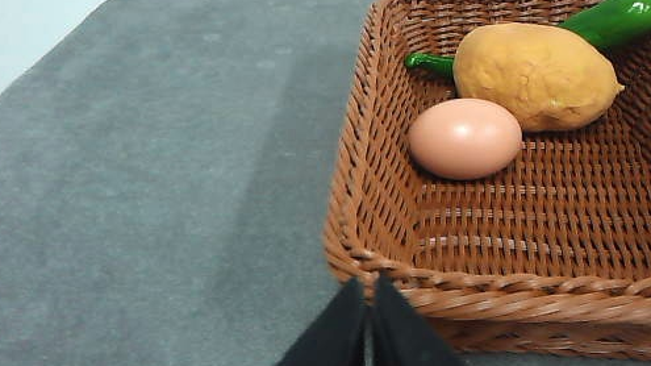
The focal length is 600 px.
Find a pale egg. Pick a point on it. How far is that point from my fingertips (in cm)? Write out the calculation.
Where the fingertips would meet: at (373, 294), depth ~ 12.3 cm
Pale egg: at (464, 137), depth ~ 30.3 cm
Forward = object depth - fingertip depth = 30.3 - 12.3 = 18.0 cm
Right of the fingertips ~ 4.8 cm
Down from the fingertips ~ -3.6 cm
Straight-line distance = sqrt(forward**2 + right**2 + down**2) = sqrt(18.0**2 + 4.8**2 + (-3.6)**2) = 19.0 cm
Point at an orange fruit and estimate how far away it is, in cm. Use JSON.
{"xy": [537, 74], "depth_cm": 32.5}
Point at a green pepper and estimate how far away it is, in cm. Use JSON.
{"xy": [622, 16], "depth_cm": 36.8}
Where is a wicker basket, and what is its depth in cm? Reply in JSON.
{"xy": [556, 216], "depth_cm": 30.0}
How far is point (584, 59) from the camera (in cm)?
33.0
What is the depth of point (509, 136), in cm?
30.9
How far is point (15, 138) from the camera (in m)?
0.39
